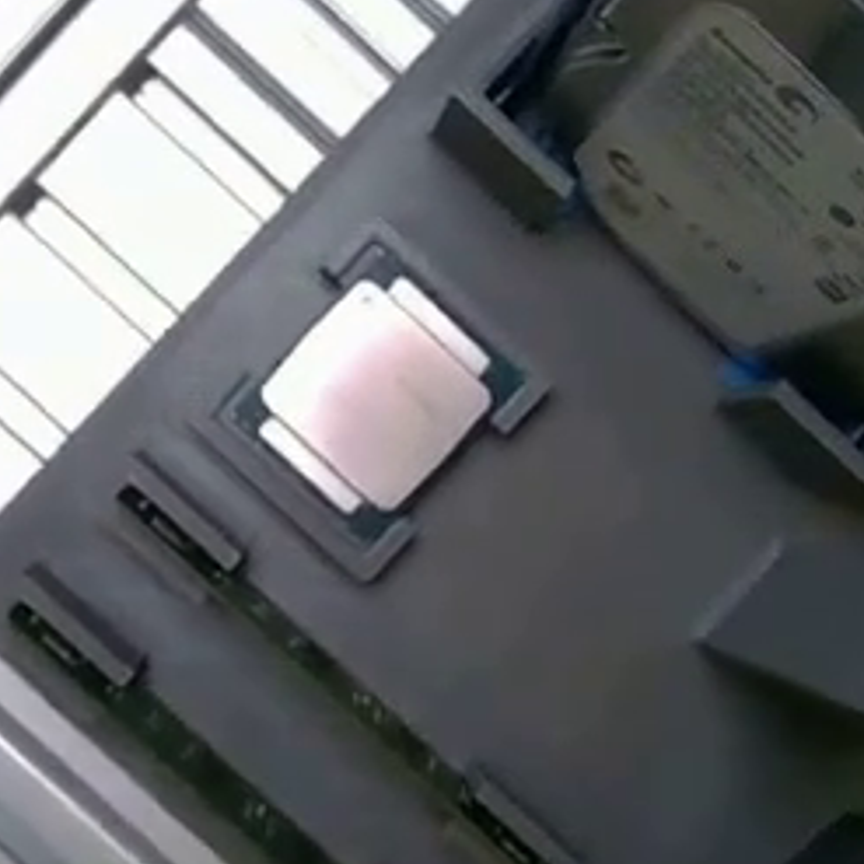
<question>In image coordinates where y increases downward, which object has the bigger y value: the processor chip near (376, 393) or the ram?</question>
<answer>the ram</answer>
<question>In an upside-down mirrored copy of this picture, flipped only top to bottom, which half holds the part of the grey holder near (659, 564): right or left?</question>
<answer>right</answer>
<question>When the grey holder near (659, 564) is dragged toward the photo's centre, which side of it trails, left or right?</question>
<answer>right</answer>
